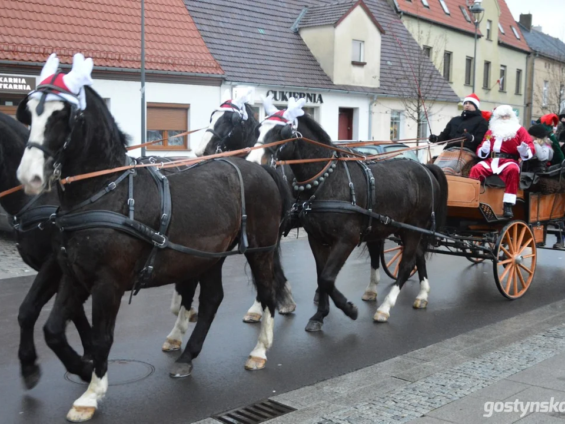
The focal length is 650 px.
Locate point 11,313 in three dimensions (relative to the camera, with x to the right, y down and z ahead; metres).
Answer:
(-2.87, 1.08, 6.90)

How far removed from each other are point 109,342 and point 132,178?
3.59 feet

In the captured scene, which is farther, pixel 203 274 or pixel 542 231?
pixel 542 231

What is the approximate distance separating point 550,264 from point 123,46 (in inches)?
464

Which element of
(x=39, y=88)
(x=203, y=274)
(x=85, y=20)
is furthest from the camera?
(x=85, y=20)

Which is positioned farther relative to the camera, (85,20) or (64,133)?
(85,20)

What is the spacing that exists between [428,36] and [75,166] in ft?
86.7

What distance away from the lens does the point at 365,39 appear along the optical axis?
920 inches

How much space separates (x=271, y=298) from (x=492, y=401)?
1952 millimetres

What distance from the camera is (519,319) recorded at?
6888 mm

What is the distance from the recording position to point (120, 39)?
16948 mm

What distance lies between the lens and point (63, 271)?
4.33 metres

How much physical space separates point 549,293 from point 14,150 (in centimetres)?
646

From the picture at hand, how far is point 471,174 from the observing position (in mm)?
8000

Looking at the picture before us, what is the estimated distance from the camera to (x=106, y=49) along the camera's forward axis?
16.5 m

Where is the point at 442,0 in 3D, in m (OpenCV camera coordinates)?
(7.73, -10.21, 31.62)

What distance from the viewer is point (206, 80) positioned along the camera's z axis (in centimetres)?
1808

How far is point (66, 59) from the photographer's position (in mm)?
15592

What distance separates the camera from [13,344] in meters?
5.76

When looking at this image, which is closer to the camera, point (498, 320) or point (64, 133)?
point (64, 133)

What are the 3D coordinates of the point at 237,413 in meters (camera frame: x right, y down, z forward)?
(-0.30, 1.36, 4.40)

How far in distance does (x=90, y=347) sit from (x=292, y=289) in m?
3.82

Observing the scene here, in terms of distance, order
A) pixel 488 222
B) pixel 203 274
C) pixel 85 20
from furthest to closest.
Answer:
pixel 85 20 > pixel 488 222 > pixel 203 274
